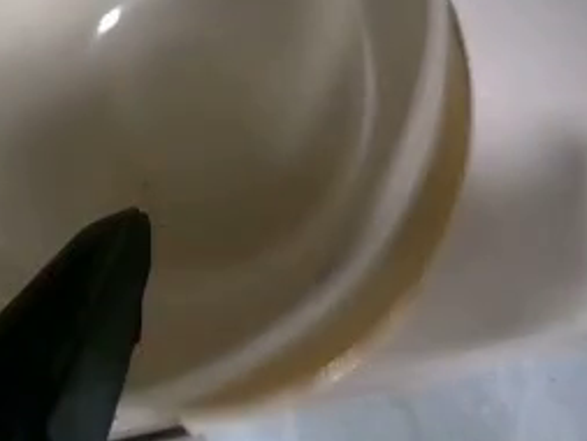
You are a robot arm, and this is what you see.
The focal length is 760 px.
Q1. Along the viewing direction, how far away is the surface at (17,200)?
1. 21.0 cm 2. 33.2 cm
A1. 1.

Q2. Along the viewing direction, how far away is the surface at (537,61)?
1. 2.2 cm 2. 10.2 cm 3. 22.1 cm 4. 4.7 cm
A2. 3.

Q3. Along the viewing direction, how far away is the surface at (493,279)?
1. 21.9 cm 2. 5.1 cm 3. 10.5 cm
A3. 1.

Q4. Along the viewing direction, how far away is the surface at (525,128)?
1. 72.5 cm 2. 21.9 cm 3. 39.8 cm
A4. 2.

